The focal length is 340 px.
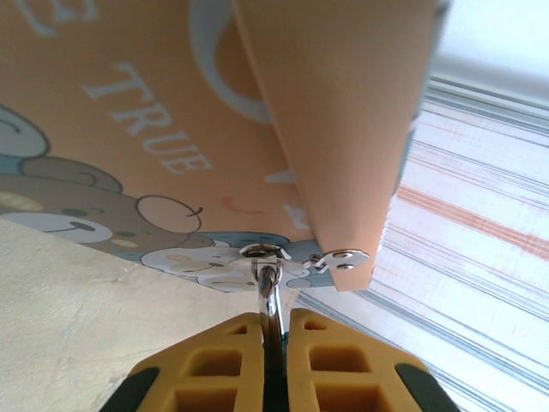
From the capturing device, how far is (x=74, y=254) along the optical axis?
16.3 centimetres

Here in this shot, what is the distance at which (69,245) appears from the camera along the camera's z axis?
0.16 metres

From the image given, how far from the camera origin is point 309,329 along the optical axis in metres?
0.08

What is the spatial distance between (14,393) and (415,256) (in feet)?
2.20

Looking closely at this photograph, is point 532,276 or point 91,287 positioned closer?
point 91,287

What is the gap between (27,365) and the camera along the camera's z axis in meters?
0.17

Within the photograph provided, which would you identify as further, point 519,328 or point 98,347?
point 519,328

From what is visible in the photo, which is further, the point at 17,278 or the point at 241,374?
the point at 17,278

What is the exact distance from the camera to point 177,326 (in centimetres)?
28.4

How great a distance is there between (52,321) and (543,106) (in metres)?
0.86

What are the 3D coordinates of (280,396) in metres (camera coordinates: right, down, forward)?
(0.002, 0.037, 0.064)

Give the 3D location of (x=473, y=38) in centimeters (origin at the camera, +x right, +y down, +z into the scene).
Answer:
(40.3, -33.0, 65.9)

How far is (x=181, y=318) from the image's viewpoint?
28.6 centimetres

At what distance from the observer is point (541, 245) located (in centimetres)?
62.5

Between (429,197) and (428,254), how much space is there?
4.67 inches

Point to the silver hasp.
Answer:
[258, 251]

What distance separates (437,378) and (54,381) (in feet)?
2.18

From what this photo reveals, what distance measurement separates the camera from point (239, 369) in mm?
72
